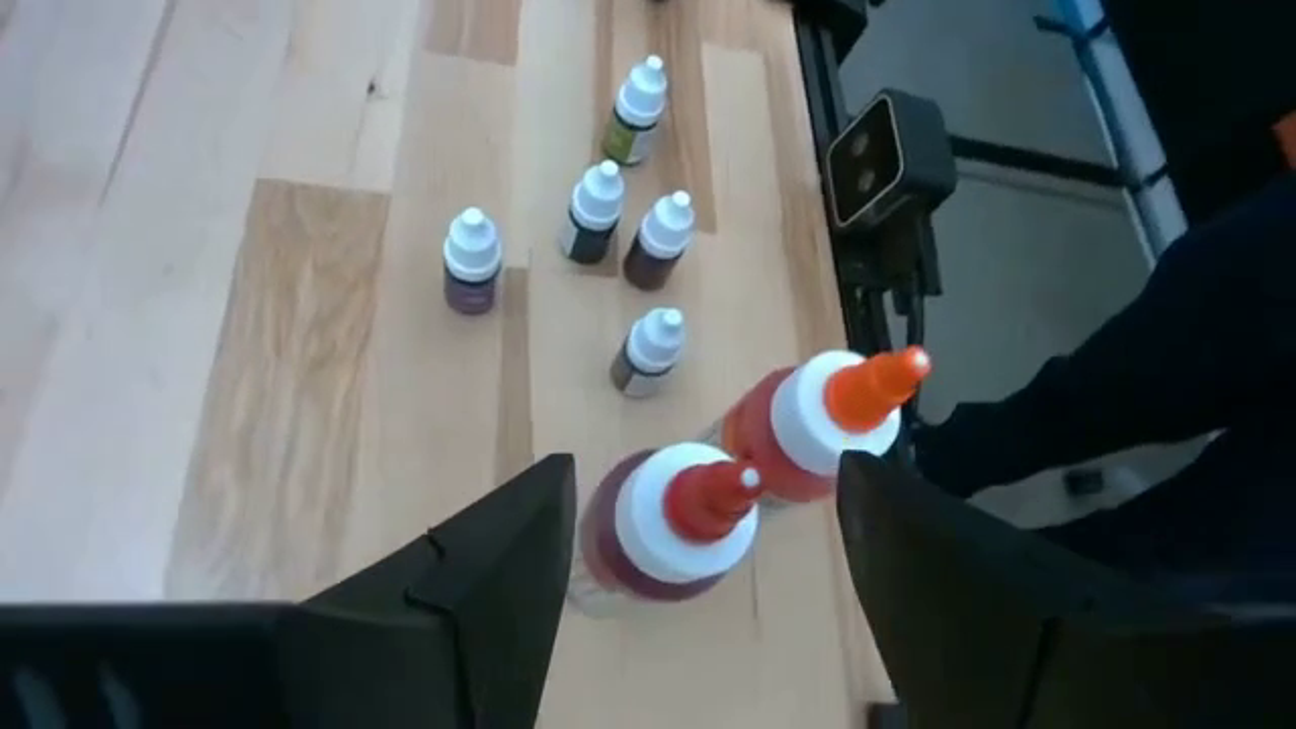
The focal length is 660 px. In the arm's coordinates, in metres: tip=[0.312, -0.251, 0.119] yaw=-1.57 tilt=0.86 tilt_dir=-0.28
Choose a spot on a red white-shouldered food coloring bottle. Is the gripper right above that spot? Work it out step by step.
Red white-shouldered food coloring bottle: at (667, 531)
Where the gripper would land: (683, 507)
Error right in the picture ≈ -0.001 m
Error up in the picture ≈ -0.003 m
Picture right, in the arm's axes = (cos(yaw), sin(yaw)) = (cos(-1.57), sin(-1.57)) = (0.001, -1.000)
Picture up, in the arm's axes = (-sin(yaw), cos(yaw)) = (1.000, 0.001)
Move = error right × picture right + error up × picture up = -0.001 × (0.001, -1.000) + (-0.003) × (1.000, 0.001) = (-0.003, 0.001) m
Goal = tip + move = (0.312, -0.251) + (-0.003, 0.001) = (0.309, -0.250) m
Length of the move = √((-0.003)² + 0.001²) = 0.003 m
Lined up (within 0.02 m)? 0.003 < 0.02, so yes
